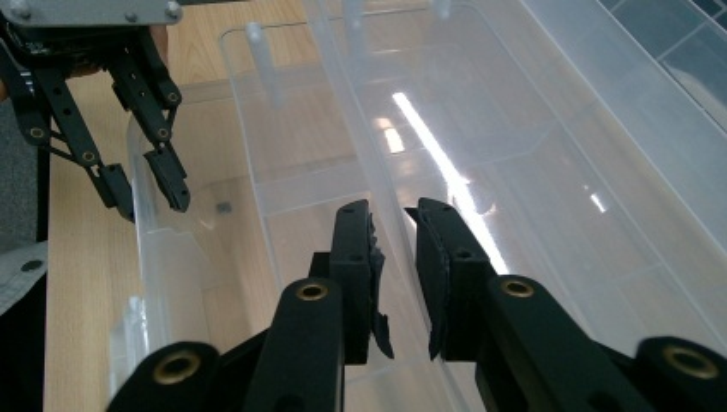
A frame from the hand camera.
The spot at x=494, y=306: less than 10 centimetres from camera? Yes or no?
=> Yes.
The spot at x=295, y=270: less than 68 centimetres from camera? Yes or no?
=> Yes.
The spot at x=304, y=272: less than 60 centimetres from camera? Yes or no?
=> Yes.
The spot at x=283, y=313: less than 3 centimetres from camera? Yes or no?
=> No.
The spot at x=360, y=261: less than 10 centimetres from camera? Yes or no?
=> Yes.
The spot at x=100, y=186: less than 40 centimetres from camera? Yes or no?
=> Yes.
